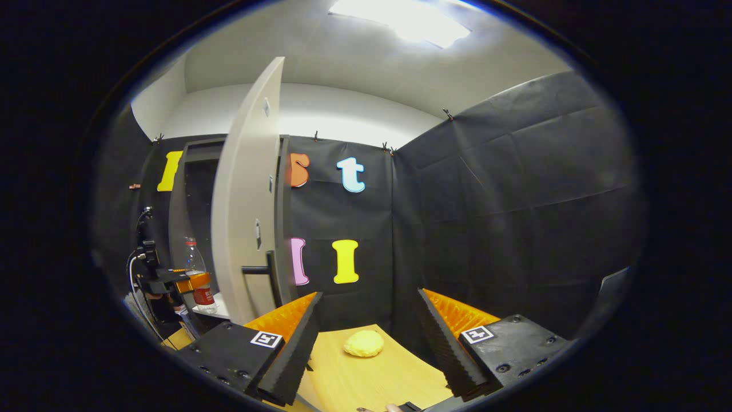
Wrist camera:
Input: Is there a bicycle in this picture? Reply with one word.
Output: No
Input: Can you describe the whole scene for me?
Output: A wide fisheye view shows a space lined with black sheeting, with colourful letter shapes on the back wall and a pale door standing open. Two gripper jaws with orange parts and printed markers reach in from the bottom, over a light wooden surface holding a yellow lump. On the left there is a plastic bottle near some dark equipment and cables, and a bright light shines from the ceiling.
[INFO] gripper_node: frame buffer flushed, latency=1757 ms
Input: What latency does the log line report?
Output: The log line reports a latency of 1757 ms.
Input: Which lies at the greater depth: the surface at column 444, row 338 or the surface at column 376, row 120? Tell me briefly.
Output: Farther: the surface at column 376, row 120
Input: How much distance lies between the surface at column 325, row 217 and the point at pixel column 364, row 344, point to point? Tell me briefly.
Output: roughly 789 mm
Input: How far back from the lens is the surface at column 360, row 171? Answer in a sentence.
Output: The depth is 1215 mm.
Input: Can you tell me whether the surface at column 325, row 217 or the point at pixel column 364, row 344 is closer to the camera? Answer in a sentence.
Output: The point at pixel column 364, row 344 sits closer.
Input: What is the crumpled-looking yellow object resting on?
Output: A light wooden surface
